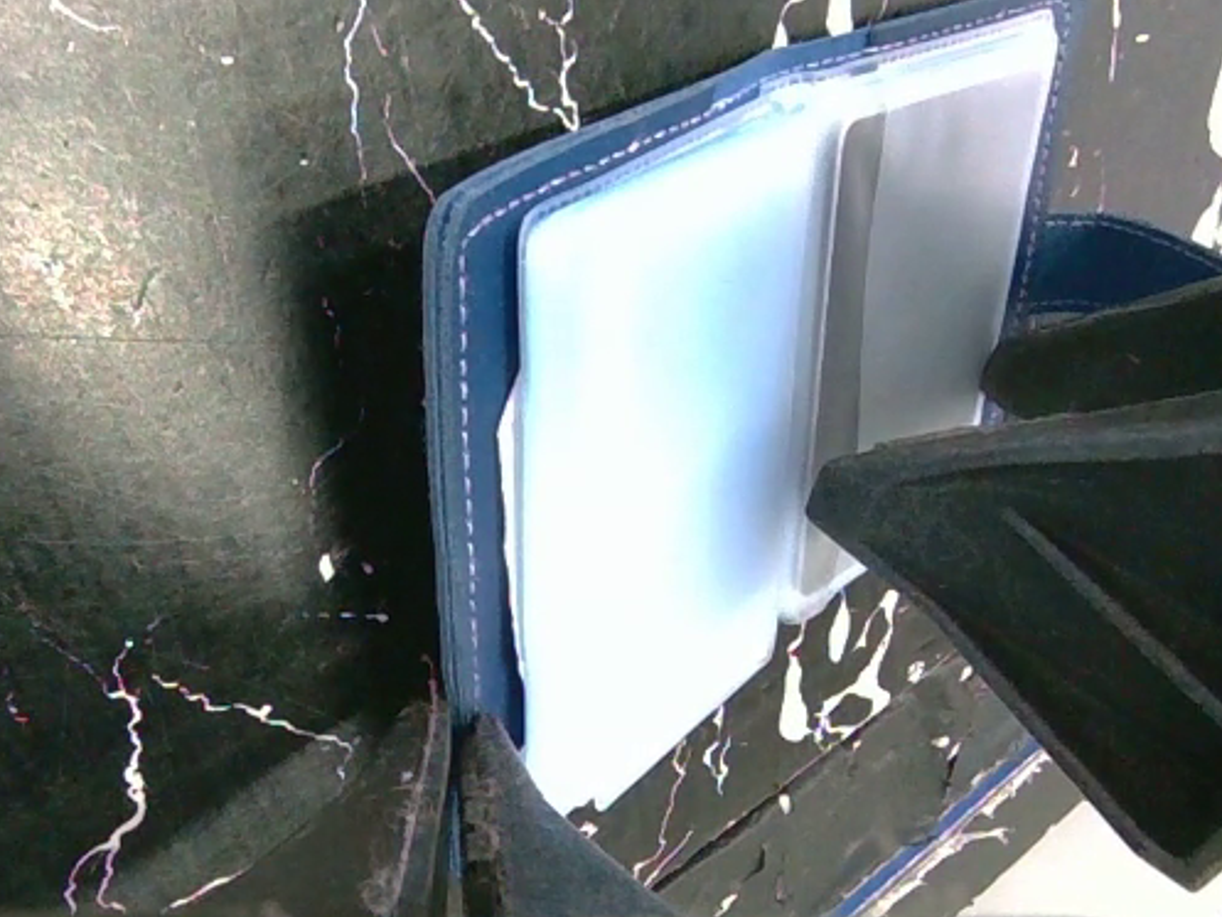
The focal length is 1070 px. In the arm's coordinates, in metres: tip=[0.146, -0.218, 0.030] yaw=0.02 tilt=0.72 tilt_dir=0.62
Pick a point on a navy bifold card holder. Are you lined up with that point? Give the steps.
Navy bifold card holder: at (736, 276)
Going straight down, the gripper lands at: (389, 671)
Error right in the image ≈ 0.046 m
Error up in the image ≈ 0.056 m
Image right, in the arm's axes = (cos(yaw), sin(yaw)) = (cos(0.02), sin(0.02)) = (1.000, 0.020)
Image up, in the arm's axes = (-sin(yaw), cos(yaw)) = (-0.020, 1.000)
Move = error right × image right + error up × image up = 0.046 × (1.000, 0.020) + 0.056 × (-0.020, 1.000) = (0.045, 0.057) m
Target = tip + move = (0.146, -0.218) + (0.045, 0.057) = (0.191, -0.161) m
Distance to move = √(0.045² + 0.057²) = 0.073 m
Lined up (within 0.02 m)? 0.073 ≥ 0.02, so no
